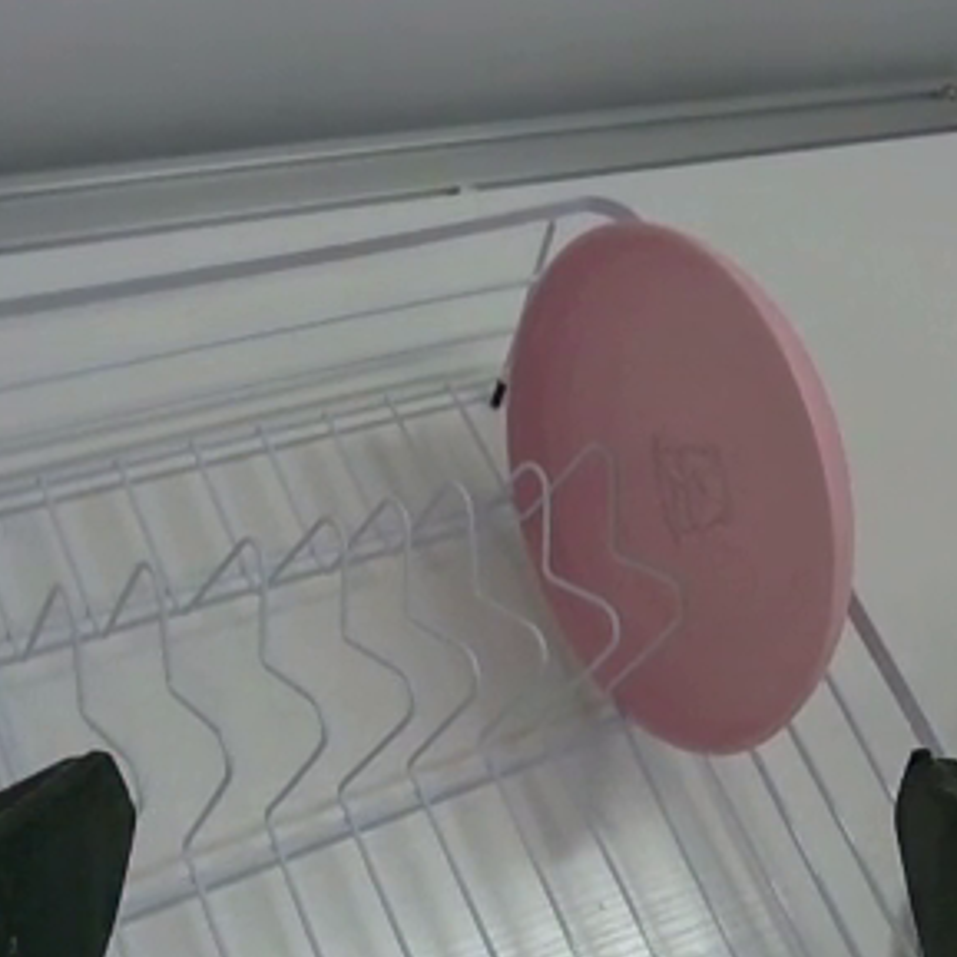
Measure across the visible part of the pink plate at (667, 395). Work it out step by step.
Real span ~ 19.4 cm
Opposite edges: (633, 223), (732, 750)
Apparent span = sqrt((732 - 633)**2 + (750 - 223)**2) = 536 px
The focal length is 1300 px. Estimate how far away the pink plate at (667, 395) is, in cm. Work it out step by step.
Depth = focal length * real span / apparent span = 1300 * 19.4 / 536 = 47.1 cm
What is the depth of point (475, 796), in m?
0.529
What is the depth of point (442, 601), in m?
0.563
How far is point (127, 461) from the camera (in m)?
0.546
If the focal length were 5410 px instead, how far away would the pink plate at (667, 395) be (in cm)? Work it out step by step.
Depth = focal length * real span / apparent span = 5410 * 19.4 / 536 = 195.8 cm
